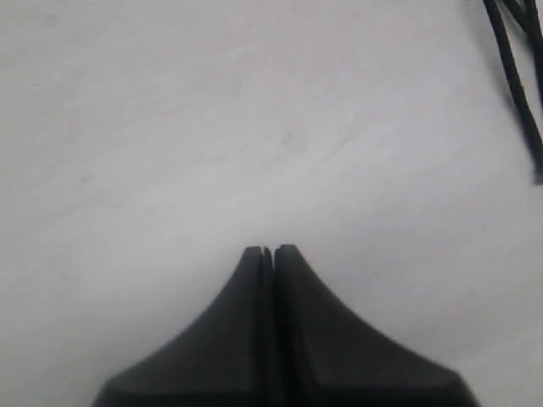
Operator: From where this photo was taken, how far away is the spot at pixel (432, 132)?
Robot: Its depth is about 274 mm.
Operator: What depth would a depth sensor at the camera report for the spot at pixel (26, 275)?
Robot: Close to 260 mm.
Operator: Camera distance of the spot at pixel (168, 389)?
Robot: Close to 52 mm.
